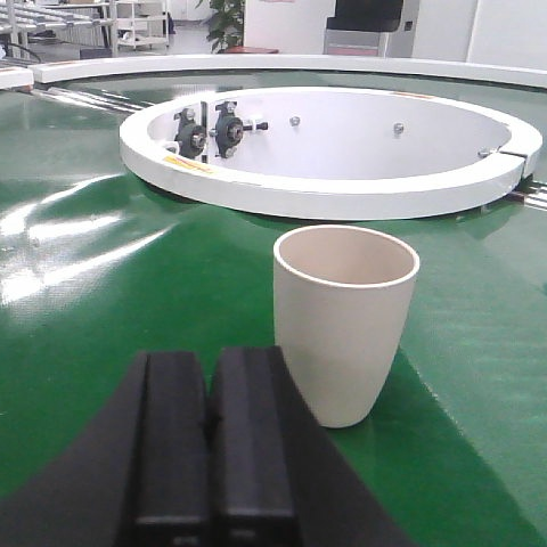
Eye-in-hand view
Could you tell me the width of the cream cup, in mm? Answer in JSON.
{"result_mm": 69}
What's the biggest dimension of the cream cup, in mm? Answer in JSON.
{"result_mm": 117}
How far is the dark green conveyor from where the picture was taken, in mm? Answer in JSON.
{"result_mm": 474}
